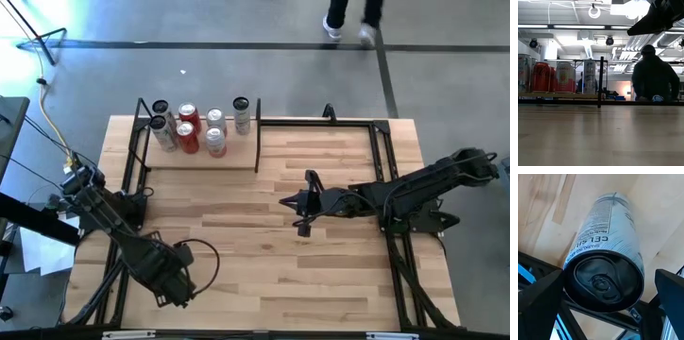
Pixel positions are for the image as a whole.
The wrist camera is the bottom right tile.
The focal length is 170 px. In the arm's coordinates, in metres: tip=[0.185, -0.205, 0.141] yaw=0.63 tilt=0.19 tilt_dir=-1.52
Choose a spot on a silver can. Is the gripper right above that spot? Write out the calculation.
Silver can: pixel (607, 252)
Where the gripper would land: (611, 277)
Gap right in the picture ≈ -0.003 m
Gap up in the picture ≈ 0.020 m
Picture right, in the arm's axes = (cos(yaw), sin(yaw)) = (cos(0.63), sin(0.63)) = (0.808, 0.589)
Picture up, in the arm's axes = (-sin(yaw), cos(yaw)) = (-0.589, 0.808)
Move = gap right * picture right + gap up * picture up = -0.003 * (0.808, 0.589) + 0.020 * (-0.589, 0.808) = (-0.014, 0.014) m
New position = tip + move = (0.185, -0.205) + (-0.014, 0.014) = (0.171, -0.191) m
Distance to move = sqrt((-0.014)^2 + 0.014^2) = 0.01980 m
Lined up (within 0.02 m)? 0.01980 < 0.02, so yes
